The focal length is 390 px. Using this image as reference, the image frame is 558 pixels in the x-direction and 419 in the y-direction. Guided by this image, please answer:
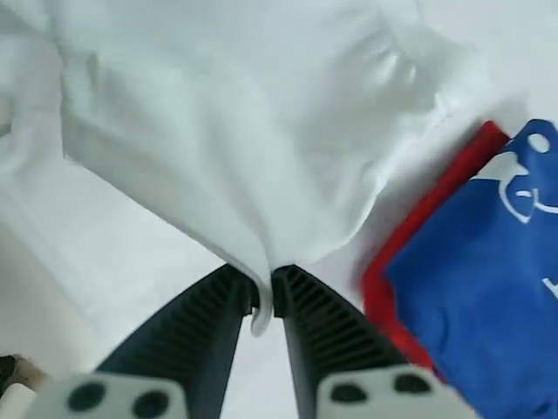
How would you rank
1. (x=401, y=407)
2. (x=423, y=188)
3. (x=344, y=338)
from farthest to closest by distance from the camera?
(x=423, y=188), (x=344, y=338), (x=401, y=407)

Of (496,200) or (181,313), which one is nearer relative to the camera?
(181,313)

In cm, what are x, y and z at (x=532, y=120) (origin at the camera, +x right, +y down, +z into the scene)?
(14.0, -5.1, 22.4)

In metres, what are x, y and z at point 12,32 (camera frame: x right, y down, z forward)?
(-0.121, -0.078, 0.172)

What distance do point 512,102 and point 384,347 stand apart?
0.20m

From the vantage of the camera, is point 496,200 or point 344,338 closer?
point 344,338

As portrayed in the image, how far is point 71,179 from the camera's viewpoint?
0.19m

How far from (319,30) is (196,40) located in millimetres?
63

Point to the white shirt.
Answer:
(227,131)

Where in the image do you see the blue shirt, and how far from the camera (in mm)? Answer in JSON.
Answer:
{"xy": [488, 289], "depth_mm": 209}

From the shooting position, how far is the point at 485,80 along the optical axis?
225 mm

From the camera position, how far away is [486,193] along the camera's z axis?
20.9 centimetres

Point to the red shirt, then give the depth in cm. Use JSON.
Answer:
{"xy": [380, 297], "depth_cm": 21.7}

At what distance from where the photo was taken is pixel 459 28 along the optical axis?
0.22 meters

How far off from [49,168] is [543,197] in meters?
0.25

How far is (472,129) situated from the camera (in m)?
0.23

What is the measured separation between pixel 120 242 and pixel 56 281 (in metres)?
0.04

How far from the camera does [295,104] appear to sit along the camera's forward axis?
19.6 centimetres

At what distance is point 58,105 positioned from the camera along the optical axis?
7.18 inches

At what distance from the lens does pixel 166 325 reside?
9.7 centimetres
